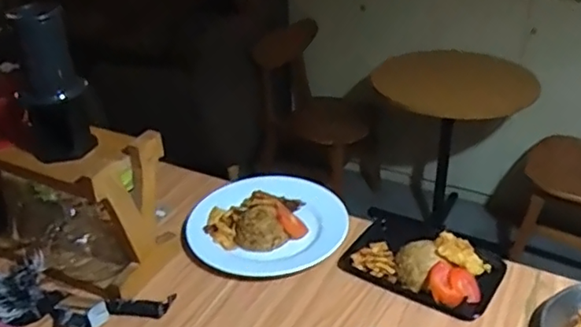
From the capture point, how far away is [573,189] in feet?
7.36

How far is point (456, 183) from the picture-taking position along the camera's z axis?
8.481 ft

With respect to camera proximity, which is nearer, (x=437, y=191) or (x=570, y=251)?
(x=570, y=251)

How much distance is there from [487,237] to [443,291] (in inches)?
75.48

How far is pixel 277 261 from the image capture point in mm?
873

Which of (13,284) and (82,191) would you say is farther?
(13,284)

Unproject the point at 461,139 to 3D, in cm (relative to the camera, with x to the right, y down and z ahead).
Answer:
(71.8, -10.3, 242.5)

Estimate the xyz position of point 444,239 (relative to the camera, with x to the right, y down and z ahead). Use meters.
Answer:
(0.219, 0.108, 0.825)

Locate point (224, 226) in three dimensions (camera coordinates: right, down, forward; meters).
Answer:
(-0.105, 0.101, 0.927)

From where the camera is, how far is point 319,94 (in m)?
2.79

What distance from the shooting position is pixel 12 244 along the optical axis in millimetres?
881

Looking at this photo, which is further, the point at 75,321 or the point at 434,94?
the point at 434,94

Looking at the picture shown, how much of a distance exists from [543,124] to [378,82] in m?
0.83

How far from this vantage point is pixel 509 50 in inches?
91.33

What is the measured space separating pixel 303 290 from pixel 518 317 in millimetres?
288

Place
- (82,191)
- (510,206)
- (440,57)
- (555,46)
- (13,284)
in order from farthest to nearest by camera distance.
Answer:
1. (510,206)
2. (555,46)
3. (440,57)
4. (13,284)
5. (82,191)

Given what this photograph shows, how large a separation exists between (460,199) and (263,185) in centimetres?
192.0

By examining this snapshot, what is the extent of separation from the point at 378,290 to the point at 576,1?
5.897 ft

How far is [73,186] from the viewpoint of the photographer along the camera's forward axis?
2.338 feet

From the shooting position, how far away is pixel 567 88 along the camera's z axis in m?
2.35

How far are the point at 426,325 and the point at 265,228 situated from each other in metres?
0.28

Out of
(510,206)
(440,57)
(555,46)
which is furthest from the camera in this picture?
(510,206)

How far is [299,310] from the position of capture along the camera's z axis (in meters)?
0.79
